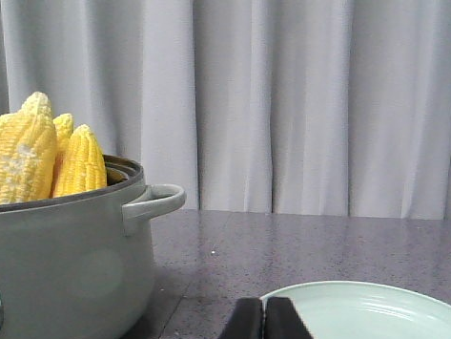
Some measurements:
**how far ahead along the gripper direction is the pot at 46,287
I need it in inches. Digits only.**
6.5

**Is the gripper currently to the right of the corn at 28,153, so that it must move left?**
yes

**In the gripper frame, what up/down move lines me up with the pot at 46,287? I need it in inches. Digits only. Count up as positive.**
-3.2

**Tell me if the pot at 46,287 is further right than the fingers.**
no

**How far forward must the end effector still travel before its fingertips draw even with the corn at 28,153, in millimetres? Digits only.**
273

